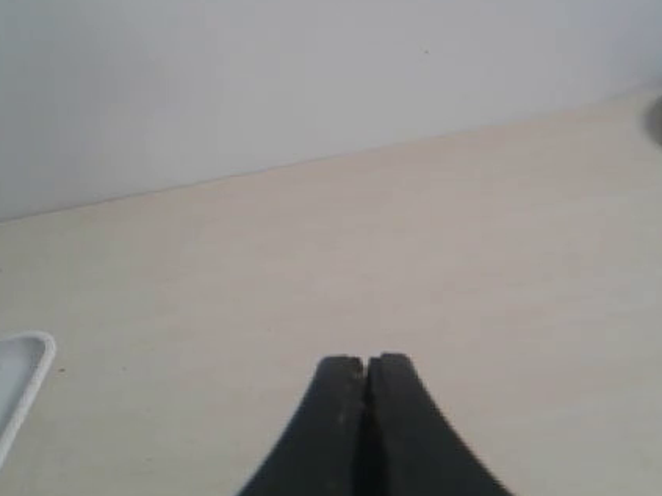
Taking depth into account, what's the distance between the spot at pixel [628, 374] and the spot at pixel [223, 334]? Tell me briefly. Between the spot at pixel [628, 374] and the spot at pixel [223, 334], the distance is 24 centimetres.
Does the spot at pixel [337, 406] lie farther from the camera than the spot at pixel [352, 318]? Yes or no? no
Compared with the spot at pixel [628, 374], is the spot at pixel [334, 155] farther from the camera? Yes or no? yes
